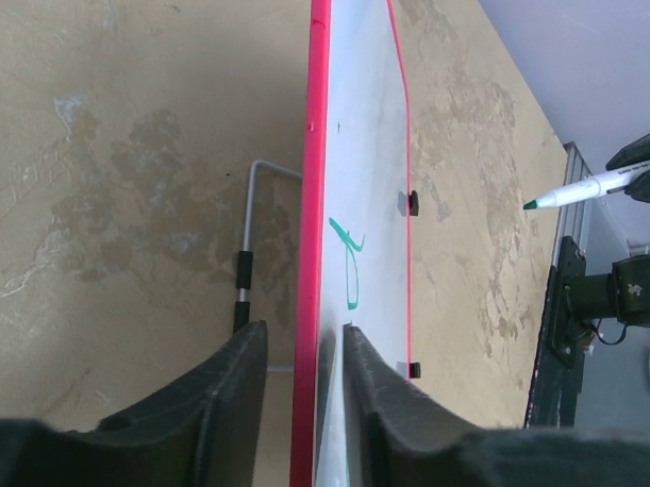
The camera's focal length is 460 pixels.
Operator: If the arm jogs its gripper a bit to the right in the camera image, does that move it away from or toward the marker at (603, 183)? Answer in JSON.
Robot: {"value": "toward"}
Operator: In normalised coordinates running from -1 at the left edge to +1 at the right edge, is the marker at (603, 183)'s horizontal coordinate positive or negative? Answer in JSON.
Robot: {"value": "positive"}
